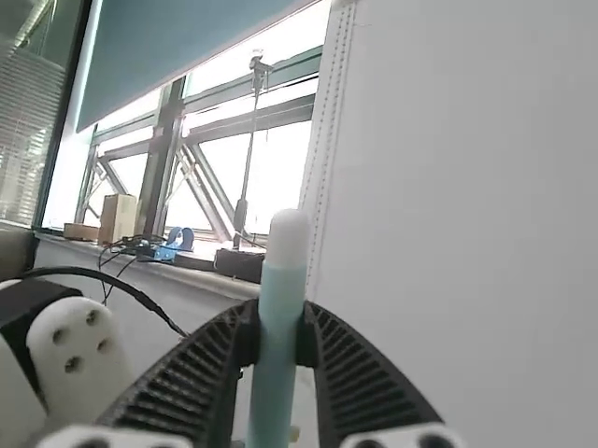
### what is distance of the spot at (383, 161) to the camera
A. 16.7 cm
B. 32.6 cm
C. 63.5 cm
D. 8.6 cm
C

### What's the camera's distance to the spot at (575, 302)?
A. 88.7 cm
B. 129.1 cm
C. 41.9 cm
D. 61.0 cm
C

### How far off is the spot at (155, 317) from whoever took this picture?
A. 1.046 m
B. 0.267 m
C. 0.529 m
A

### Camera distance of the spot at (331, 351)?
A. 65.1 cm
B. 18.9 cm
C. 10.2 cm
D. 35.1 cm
C

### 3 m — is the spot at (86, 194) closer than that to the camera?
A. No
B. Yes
B

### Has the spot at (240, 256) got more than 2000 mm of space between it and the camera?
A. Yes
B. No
B

